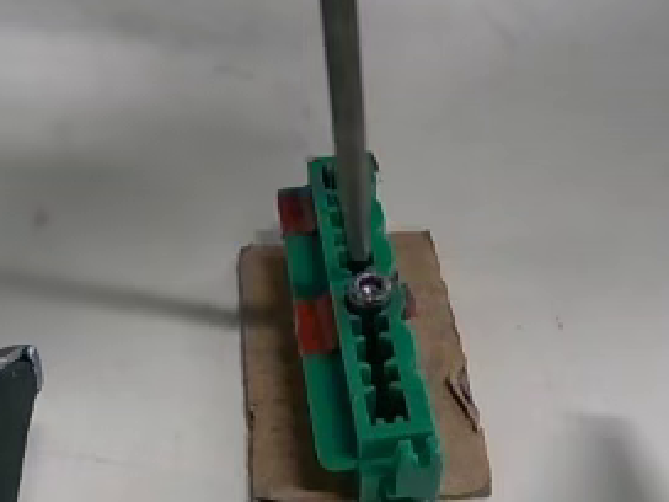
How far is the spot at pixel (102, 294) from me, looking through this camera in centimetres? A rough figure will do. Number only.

12

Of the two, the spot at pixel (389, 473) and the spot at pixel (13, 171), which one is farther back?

spot at pixel (13, 171)

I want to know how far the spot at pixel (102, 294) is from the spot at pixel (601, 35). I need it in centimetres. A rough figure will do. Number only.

9

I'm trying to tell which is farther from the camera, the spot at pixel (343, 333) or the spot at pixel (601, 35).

spot at pixel (601, 35)

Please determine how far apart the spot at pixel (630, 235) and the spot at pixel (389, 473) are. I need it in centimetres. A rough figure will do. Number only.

5

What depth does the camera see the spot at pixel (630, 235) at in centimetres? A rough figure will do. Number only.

13

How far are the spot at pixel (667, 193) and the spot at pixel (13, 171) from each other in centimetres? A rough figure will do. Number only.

9

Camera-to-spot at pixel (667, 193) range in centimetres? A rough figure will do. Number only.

13

